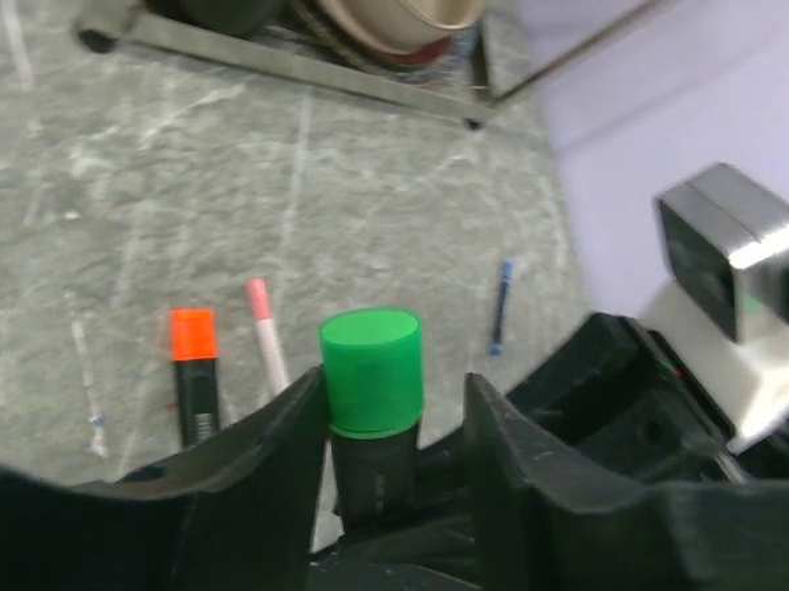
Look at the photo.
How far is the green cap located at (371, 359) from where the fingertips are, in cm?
2.2 cm.
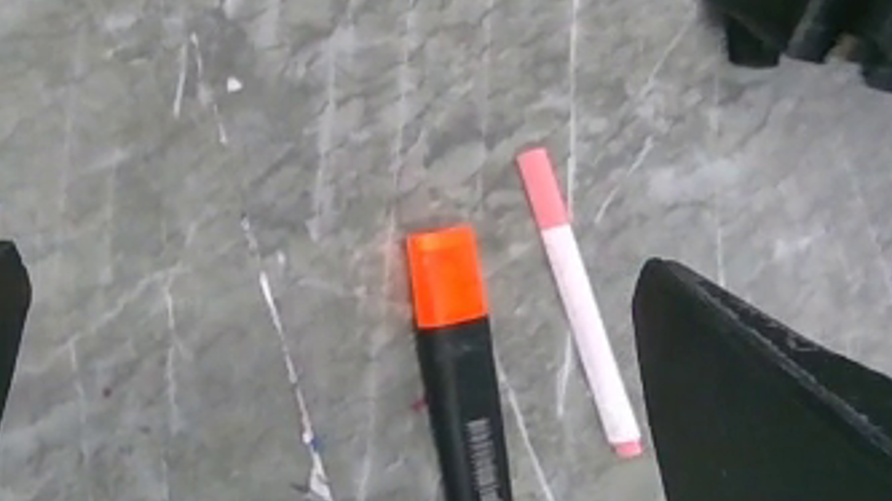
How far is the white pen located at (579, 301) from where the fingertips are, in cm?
26.6 cm.
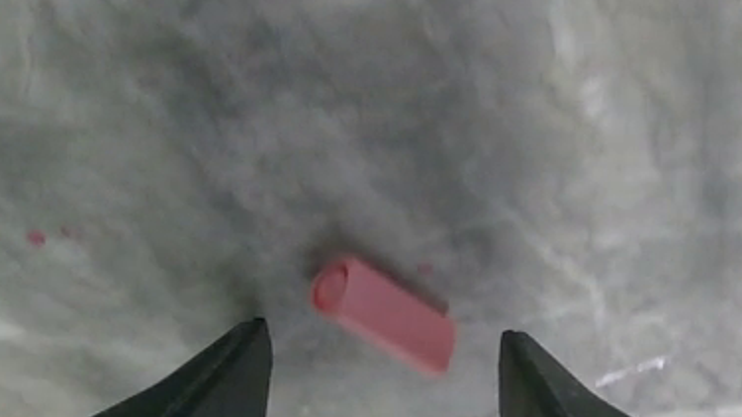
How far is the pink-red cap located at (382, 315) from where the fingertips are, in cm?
0.8 cm.
